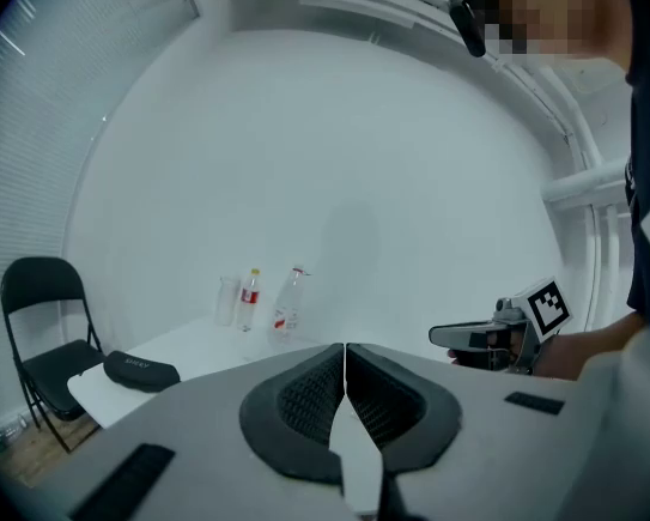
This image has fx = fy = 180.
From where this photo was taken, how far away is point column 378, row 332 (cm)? 73.0 centimetres
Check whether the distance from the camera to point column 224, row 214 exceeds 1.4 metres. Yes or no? No
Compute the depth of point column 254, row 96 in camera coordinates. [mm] 728 millimetres
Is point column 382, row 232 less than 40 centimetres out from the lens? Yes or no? No
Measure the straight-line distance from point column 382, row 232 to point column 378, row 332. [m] 0.431 metres
